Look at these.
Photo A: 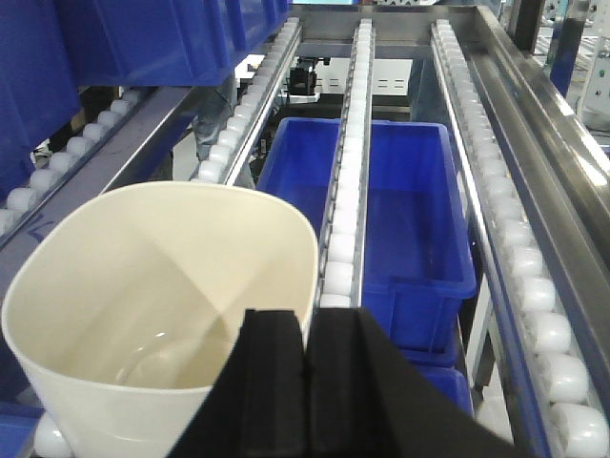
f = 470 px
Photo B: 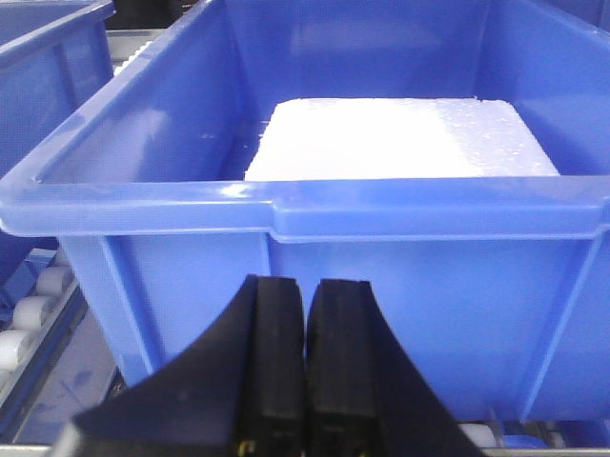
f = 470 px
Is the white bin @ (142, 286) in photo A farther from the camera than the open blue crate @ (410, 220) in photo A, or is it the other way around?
The open blue crate

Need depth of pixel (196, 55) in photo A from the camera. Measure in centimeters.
57.2 cm

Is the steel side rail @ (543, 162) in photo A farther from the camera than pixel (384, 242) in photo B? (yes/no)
Yes

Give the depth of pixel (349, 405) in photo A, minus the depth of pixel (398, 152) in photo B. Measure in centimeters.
-30.9 cm

